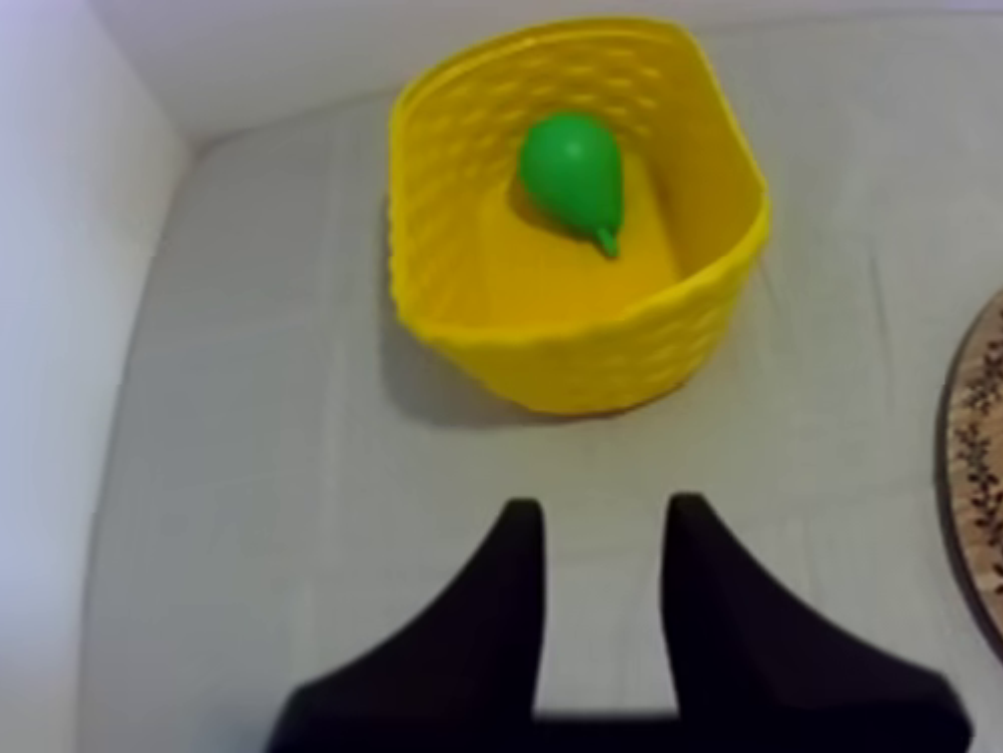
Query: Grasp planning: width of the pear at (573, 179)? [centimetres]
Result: ~6.7 cm
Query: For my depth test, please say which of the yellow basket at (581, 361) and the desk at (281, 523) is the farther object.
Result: the desk
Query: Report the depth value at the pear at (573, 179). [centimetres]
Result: ~46.9 cm
